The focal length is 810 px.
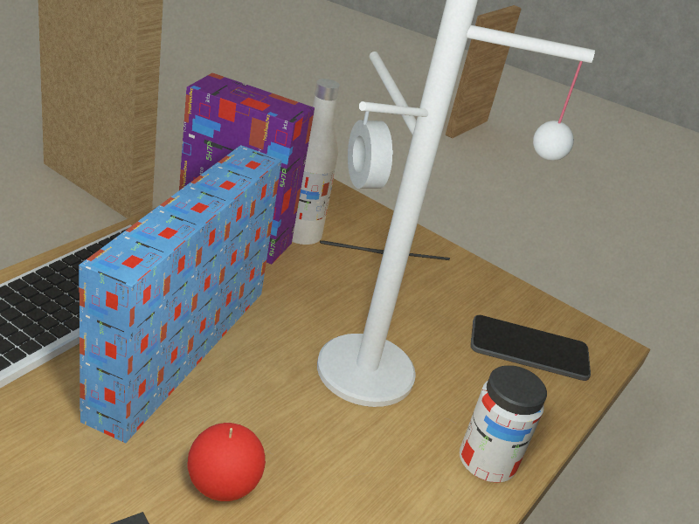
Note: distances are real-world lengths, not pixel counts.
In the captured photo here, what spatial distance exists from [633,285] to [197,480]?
2.123 meters

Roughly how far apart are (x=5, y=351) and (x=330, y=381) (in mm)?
346

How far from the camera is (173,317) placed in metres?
0.792

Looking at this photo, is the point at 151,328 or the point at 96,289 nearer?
the point at 96,289

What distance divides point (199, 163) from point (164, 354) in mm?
331

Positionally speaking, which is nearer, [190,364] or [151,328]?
[151,328]

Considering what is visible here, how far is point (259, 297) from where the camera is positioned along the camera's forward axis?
102.4 centimetres

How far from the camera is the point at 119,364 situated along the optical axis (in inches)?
29.14

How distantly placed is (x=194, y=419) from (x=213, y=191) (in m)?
0.237

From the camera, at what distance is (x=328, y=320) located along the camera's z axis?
3.317ft

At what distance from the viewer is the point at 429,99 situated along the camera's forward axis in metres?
0.740

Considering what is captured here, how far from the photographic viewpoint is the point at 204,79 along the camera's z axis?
1029mm

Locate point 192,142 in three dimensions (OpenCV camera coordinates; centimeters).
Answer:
(-20.2, -15.4, 104.0)

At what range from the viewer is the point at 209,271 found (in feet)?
2.745

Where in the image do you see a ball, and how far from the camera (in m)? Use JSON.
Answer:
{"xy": [553, 141], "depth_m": 0.731}

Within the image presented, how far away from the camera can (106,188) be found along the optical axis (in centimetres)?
236.6

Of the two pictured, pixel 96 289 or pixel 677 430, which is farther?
pixel 677 430

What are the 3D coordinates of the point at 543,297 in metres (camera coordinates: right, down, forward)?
(0.276, 0.050, 1.143)

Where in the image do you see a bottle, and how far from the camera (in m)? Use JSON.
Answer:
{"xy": [318, 166], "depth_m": 1.073}

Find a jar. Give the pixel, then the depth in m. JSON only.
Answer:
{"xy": [502, 423], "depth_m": 0.788}
